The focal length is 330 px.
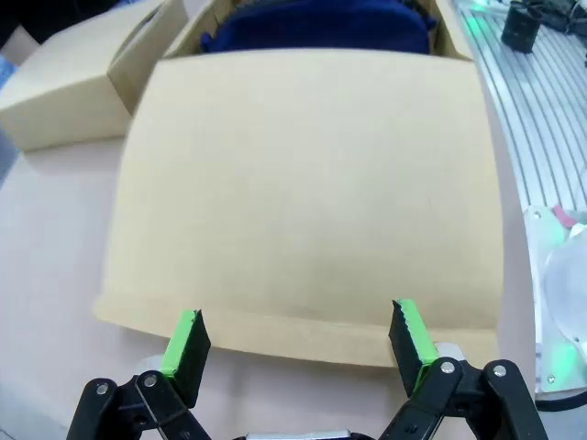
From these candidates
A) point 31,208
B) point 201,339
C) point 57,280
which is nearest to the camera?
point 201,339

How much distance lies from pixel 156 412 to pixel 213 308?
0.292 ft

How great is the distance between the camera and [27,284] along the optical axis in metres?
0.247

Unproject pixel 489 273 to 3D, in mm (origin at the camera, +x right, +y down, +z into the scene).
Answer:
(101, 25, 150)

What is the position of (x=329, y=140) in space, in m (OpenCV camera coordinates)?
(0.021, -0.048, 0.185)

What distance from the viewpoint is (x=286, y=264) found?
6.56 inches

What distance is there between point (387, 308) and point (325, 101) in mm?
126

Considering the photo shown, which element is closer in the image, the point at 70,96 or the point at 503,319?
the point at 503,319

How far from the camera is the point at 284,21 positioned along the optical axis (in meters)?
0.250

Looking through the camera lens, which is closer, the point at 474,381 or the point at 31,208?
the point at 474,381

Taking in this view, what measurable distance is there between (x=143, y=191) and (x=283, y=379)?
0.482 ft

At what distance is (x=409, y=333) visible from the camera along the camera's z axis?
0.366ft

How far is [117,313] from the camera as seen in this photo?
0.171 m

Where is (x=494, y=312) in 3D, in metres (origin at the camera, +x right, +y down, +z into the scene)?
(0.105, 0.046, 0.147)

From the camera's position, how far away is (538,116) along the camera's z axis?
44.6cm

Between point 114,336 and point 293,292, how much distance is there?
155mm

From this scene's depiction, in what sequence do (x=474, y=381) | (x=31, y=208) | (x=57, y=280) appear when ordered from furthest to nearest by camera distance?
(x=31, y=208) → (x=57, y=280) → (x=474, y=381)

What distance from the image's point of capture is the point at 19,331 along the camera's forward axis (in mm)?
224

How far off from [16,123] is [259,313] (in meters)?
0.382

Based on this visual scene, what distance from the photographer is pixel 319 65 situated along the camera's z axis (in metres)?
0.205

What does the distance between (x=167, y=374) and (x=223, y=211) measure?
0.103 meters

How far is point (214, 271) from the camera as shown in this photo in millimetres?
171

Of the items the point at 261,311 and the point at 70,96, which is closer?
the point at 261,311
